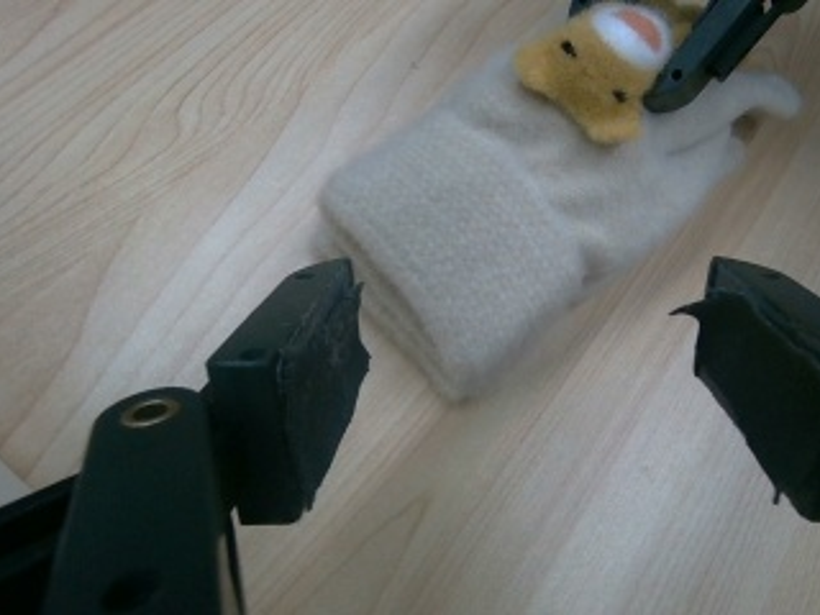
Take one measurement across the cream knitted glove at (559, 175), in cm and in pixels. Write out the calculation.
Real size ≈ 7.7 cm
Edge pixels: (477, 75), (631, 263)
Apparent size = √((631 − 477)² + (263 − 75)²) = 243 px
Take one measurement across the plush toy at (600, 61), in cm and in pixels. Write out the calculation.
Real size ≈ 3.3 cm
Edge pixels: (544, 39), (651, 81)
Apparent size = √((651 − 544)² + (81 − 39)²) = 115 px
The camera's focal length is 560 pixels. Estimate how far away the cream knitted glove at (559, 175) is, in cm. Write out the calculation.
Distance = focal length × real size ÷ apparent size = 560 × 7.7 ÷ 243 = 17.7 cm
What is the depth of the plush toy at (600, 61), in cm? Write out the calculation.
Distance = focal length × real size ÷ apparent size = 560 × 3.3 ÷ 115 = 16.1 cm
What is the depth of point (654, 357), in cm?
19.8
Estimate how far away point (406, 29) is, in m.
0.240
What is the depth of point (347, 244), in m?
0.168
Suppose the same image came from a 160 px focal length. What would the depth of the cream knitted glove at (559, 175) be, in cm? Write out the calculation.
Distance = focal length × real size ÷ apparent size = 160 × 7.7 ÷ 243 = 5.1 cm
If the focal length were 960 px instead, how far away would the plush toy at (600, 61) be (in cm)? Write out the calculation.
Distance = focal length × real size ÷ apparent size = 960 × 3.3 ÷ 115 = 27.5 cm
